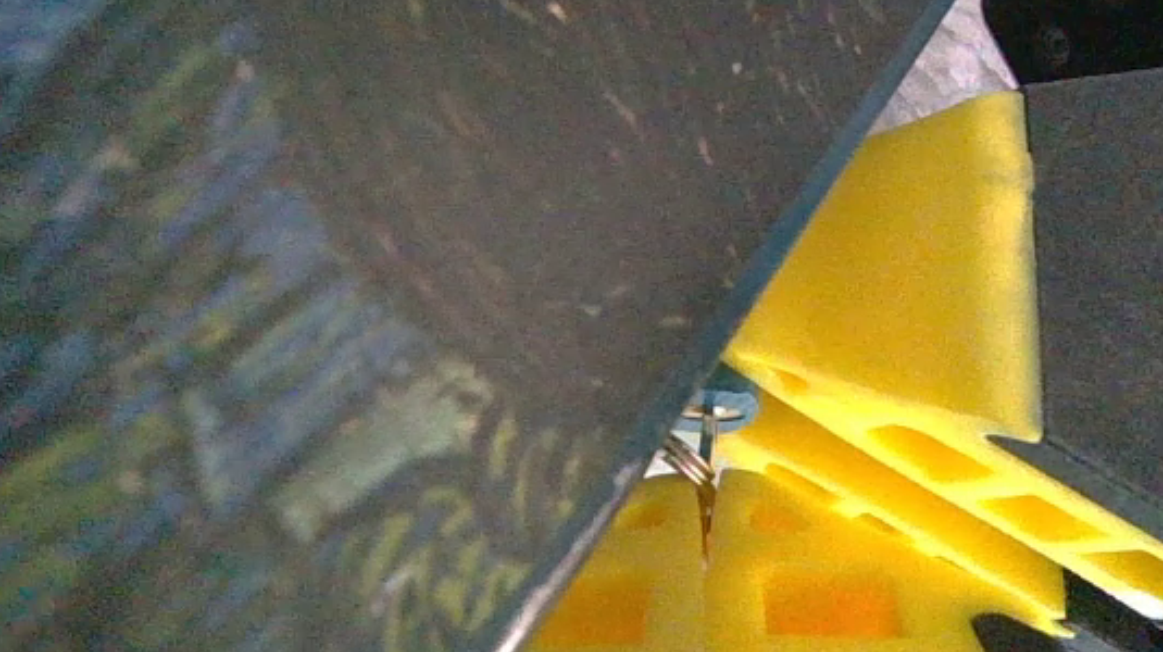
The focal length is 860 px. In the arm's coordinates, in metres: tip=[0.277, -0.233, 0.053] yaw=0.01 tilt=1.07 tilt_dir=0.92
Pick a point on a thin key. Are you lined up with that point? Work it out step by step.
Thin key: at (703, 509)
Spot straight below the gripper: (703, 526)
Gap right in the picture ≈ -0.010 m
Gap up in the picture ≈ 0.002 m
Picture right, in the arm's axes = (cos(yaw), sin(yaw)) = (cos(0.01), sin(0.01)) = (1.000, 0.010)
Picture up, in the arm's axes = (-sin(yaw), cos(yaw)) = (-0.010, 1.000)
Move = gap right × picture right + gap up × picture up = -0.010 × (1.000, 0.010) + 0.002 × (-0.010, 1.000) = (-0.010, 0.002) m
New position = tip + move = (0.277, -0.233) + (-0.010, 0.002) = (0.267, -0.231) m
Distance to move = √((-0.010)² + 0.002²) = 0.010 m
Lined up (within 0.02 m)? 0.010 < 0.02, so yes
